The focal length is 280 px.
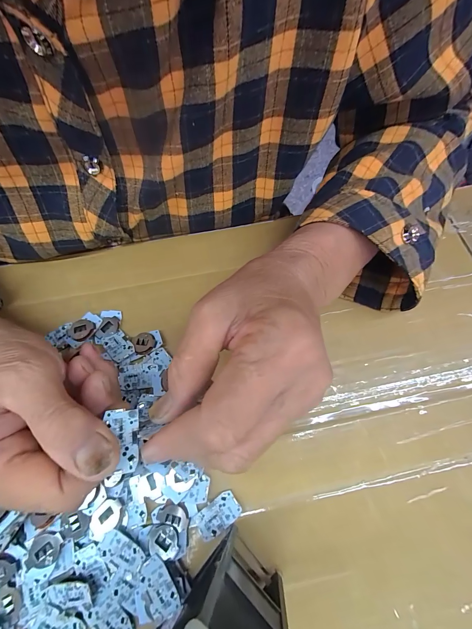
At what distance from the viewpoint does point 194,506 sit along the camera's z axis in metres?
0.185

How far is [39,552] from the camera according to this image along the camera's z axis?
167mm

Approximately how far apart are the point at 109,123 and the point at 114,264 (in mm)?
113

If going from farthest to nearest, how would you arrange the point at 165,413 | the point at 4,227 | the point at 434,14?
the point at 4,227, the point at 434,14, the point at 165,413

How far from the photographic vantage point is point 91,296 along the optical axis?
24.3 cm

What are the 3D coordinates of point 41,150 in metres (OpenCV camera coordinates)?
(-0.129, -0.110, 0.184)

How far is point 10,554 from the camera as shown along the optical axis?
0.553 feet

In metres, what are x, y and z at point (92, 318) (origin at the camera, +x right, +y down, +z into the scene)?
(-0.118, 0.004, 0.228)

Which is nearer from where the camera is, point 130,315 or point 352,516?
point 352,516

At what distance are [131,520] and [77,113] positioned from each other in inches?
9.92

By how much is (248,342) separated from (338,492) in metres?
0.149

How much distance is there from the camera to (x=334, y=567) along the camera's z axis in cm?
17.5

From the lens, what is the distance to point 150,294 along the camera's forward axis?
0.242 m

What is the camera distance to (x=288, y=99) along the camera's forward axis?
18.6 cm

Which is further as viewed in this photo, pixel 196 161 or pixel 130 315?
pixel 130 315

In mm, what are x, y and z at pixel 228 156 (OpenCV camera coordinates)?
(-5, -119, 207)

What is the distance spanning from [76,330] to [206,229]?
144 mm

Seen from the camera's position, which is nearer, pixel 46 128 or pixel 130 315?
pixel 46 128

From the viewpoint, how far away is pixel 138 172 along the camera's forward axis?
211 mm

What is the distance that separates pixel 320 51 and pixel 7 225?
24.6 centimetres

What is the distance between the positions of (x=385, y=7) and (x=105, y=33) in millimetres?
158

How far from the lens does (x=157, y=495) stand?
0.183 m

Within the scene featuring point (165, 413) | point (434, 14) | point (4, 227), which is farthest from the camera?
point (4, 227)
